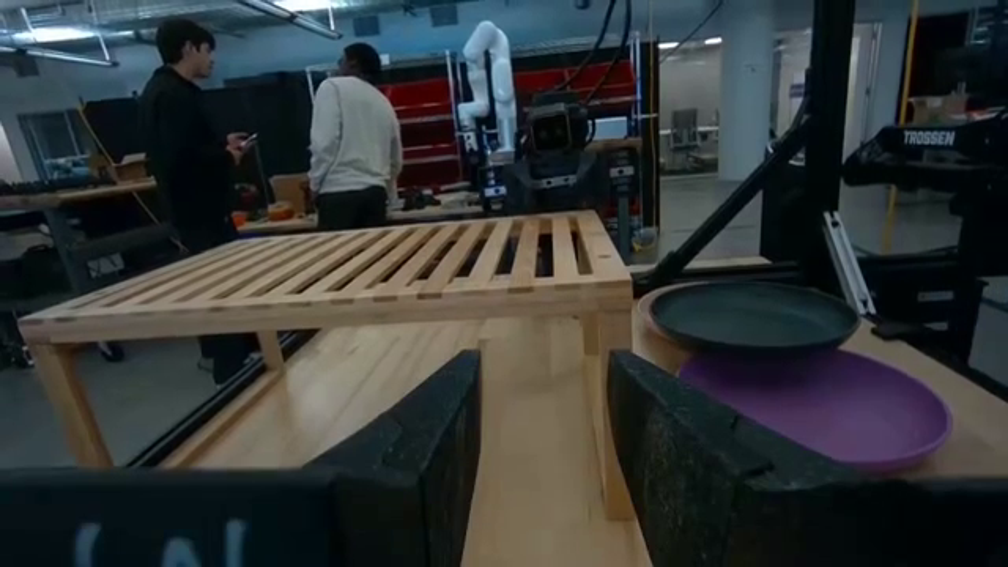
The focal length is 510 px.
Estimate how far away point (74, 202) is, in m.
3.39
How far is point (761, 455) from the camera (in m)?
0.06
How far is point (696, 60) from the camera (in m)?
4.50
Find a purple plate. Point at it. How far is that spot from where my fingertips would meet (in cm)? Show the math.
Where the fingertips would meet: pixel (555, 377), depth ≈ 11.0 cm
Purple plate: pixel (830, 399), depth ≈ 43.9 cm
Forward = object depth - fingertip depth = 43.9 - 11.0 = 32.9 cm
Right of the fingertips ≈ 27.1 cm
Down from the fingertips ≈ 7.7 cm
Distance = √(forward² + right² + down²) = √(32.9² + 27.1² + 7.7²) = 43.3 cm
